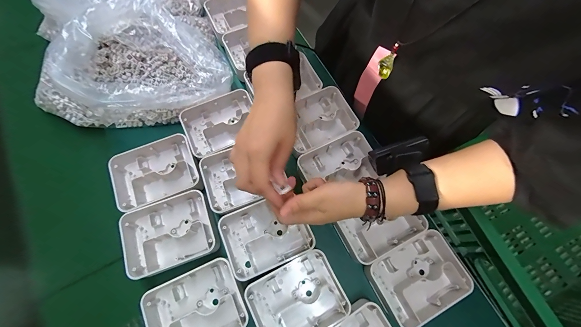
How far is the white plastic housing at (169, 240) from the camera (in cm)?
39.7
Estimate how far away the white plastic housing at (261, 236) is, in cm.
40.5
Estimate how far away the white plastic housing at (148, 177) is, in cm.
42.7
